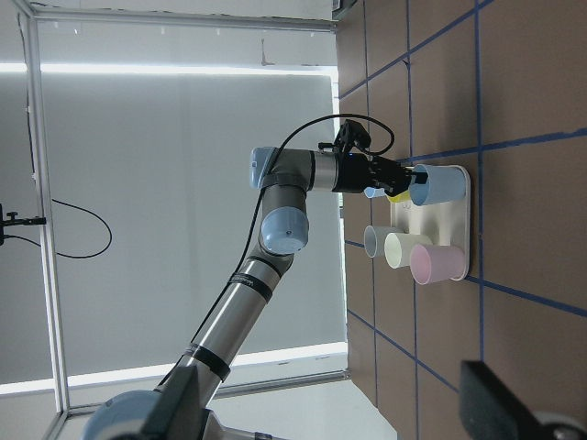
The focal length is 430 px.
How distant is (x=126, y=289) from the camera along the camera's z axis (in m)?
2.127

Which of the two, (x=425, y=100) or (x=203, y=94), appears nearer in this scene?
(x=425, y=100)

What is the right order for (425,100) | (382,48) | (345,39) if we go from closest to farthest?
1. (425,100)
2. (382,48)
3. (345,39)

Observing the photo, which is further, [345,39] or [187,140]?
[187,140]

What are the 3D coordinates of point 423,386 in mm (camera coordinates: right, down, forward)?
(298, 389, 995)

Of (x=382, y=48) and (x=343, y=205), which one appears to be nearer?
(x=382, y=48)

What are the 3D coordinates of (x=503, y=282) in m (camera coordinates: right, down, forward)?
(0.347, 0.105, 0.710)

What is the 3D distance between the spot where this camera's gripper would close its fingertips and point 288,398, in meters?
1.571

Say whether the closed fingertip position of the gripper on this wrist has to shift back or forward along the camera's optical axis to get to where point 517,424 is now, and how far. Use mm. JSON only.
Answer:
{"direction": "back", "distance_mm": 52}

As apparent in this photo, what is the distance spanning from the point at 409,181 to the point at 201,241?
1.586 metres

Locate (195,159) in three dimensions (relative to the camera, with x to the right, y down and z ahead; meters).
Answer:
(-0.510, -0.313, 2.186)

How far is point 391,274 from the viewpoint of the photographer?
3.684 feet

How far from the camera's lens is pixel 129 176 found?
213.4 centimetres

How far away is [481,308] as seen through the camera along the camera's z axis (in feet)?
2.526

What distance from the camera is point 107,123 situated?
2122mm

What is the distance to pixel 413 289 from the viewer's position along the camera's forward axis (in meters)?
1.014

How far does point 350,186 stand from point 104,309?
1.791m

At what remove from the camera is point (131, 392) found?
19.09 inches

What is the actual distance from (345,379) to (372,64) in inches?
41.09

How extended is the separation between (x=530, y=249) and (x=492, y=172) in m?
0.149

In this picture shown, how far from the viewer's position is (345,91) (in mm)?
1372

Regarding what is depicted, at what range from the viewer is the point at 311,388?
5.329ft

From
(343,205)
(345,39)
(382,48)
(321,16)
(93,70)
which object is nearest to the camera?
(382,48)

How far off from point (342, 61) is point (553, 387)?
1098 millimetres

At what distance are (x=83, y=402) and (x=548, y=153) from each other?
1574 mm

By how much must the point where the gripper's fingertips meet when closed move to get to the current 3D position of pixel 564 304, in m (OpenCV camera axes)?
(0.364, 0.061, 0.433)

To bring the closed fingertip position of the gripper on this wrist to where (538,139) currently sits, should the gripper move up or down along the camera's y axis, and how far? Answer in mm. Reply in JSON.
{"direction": "up", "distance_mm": 175}
